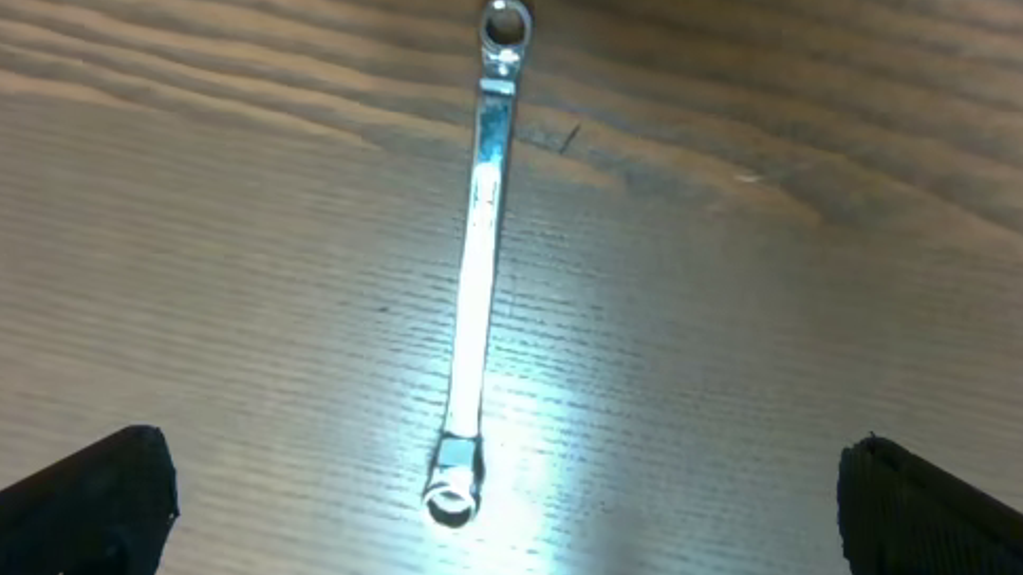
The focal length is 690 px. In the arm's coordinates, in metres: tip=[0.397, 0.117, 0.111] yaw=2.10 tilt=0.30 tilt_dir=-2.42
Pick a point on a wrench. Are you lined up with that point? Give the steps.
Wrench: at (480, 248)
Going straight down, the gripper lands at: (526, 272)
Error right in the picture ≈ -0.014 m
Error up in the picture ≈ 0.008 m
Picture right, in the arm's axes = (cos(yaw), sin(yaw)) = (cos(2.10), sin(2.10)) = (-0.505, 0.863)
Picture up, in the arm's axes = (-sin(yaw), cos(yaw)) = (-0.863, -0.505)
Move = error right × picture right + error up × picture up = -0.014 × (-0.505, 0.863) + 0.008 × (-0.863, -0.505) = (0.000, -0.016) m
Target = tip + move = (0.397, 0.117) + (0.000, -0.016) = (0.397, 0.101) m
Length of the move = √(0.000² + (-0.016)²) = 0.016 m
Lined up (within 0.02 m)? 0.016 < 0.02, so yes
